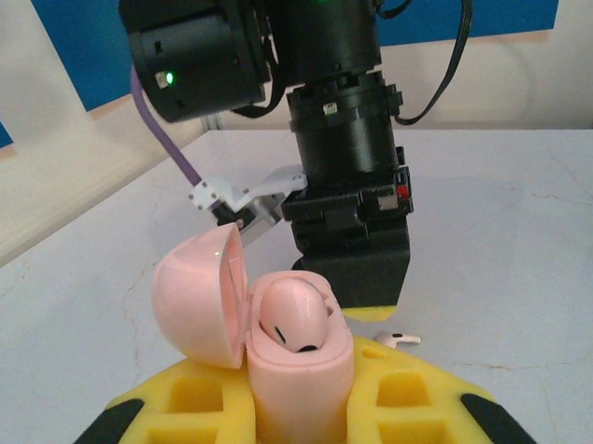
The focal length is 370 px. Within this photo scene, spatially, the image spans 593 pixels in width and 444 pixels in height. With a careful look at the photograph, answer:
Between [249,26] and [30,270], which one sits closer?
[249,26]

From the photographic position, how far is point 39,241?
552 millimetres

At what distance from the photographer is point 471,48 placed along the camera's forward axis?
573 millimetres

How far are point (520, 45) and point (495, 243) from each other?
1.219 ft

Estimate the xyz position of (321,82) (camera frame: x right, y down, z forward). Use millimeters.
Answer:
(13, -73, 190)

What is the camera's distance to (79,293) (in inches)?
16.01

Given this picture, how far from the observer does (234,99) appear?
0.195 metres

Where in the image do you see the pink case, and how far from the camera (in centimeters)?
(297,372), 6.0 centimeters

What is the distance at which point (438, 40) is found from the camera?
1.921 feet

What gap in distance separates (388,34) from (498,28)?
0.164m

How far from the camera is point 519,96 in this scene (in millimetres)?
579

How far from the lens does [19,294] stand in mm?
425

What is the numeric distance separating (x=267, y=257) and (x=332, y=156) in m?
0.221

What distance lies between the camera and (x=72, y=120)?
1.913 feet

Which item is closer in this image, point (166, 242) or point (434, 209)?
point (434, 209)

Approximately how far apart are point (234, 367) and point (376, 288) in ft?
0.501

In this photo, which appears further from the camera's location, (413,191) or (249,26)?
(413,191)

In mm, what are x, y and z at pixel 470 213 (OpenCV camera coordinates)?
(191, -10, 402)
